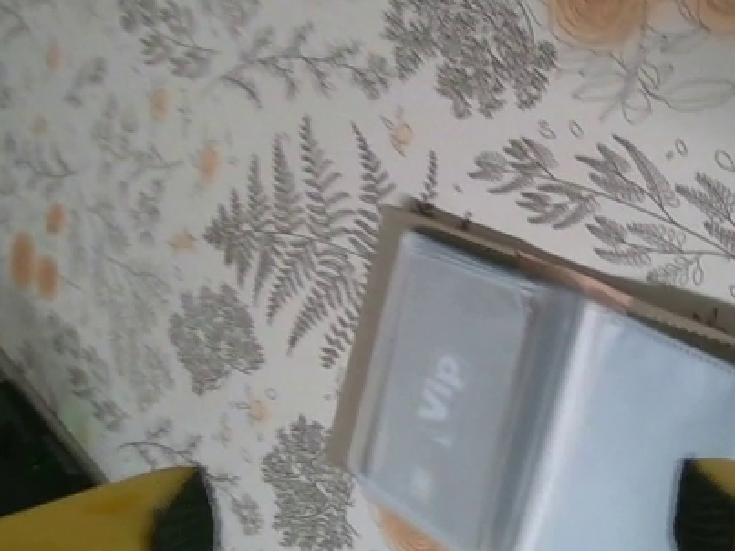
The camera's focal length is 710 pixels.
- Along the viewing direction, how far away is the spot at pixel (152, 258)?
- 390 mm
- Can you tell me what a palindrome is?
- A palindrome is a word or phrase that reads the same forwards and backwards, such as "level".
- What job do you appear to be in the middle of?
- I seem to be reaching toward an open wallet-like holder with clear plastic sleeves, perhaps to handle it or something in it.
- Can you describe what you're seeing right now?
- I see an open brown-edged holder with clear plastic sleeves lying on a pale surface printed with grey ferns and leaves and orange flowers, with yellow and black gripper tips at the bottom corners and something dark at the left edge.
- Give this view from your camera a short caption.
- Open plastic-sleeved holder on a botanical-print surface
- Checking: how far is the spot at pixel (628, 427) from my camera right now?
- 198 mm
